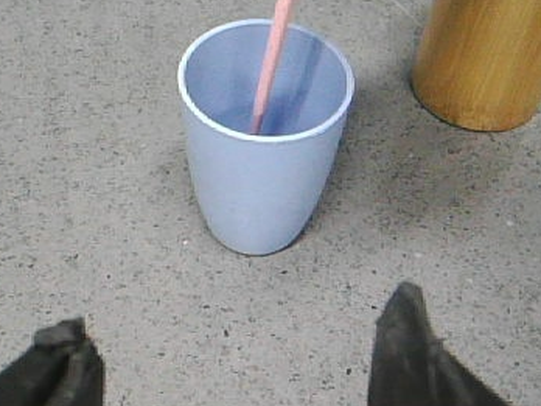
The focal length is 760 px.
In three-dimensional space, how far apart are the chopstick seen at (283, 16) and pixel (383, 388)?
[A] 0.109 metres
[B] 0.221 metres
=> B
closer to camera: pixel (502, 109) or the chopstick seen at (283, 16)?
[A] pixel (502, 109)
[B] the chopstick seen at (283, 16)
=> B
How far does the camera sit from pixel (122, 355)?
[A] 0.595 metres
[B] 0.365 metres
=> B
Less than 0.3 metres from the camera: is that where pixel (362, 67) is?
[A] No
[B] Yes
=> A
